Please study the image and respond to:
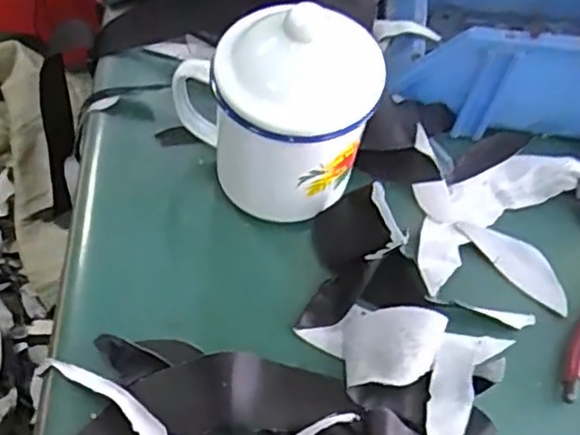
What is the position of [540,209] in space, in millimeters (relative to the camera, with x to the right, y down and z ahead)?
(149, -2, 431)

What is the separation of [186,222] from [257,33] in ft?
0.370

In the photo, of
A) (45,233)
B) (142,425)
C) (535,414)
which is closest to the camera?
(142,425)

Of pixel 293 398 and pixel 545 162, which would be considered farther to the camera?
pixel 545 162

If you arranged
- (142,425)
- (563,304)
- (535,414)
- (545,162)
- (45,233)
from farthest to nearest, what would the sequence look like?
(45,233), (545,162), (563,304), (535,414), (142,425)

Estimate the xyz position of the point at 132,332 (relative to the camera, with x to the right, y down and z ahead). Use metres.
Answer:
(-0.084, 0.062, 0.350)

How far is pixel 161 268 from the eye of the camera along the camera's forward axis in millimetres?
377

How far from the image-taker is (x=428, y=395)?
34.0 cm

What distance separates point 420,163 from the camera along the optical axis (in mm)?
425

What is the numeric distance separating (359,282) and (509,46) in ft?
0.509

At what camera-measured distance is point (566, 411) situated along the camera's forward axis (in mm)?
355

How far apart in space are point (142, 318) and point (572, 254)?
0.252 m

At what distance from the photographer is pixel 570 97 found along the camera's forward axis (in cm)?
43.4

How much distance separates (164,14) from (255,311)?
22.8 cm

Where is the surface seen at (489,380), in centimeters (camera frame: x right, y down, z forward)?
(9.9, 8.3, 34.3)

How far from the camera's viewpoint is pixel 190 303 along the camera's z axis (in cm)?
36.7

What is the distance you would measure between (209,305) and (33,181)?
0.536 meters

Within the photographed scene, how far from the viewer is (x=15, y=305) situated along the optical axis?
0.826 m

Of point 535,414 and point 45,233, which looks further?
point 45,233

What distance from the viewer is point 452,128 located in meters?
0.456

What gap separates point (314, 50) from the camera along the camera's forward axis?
338 mm

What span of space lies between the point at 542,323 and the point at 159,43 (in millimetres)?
302

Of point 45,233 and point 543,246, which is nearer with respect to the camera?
point 543,246
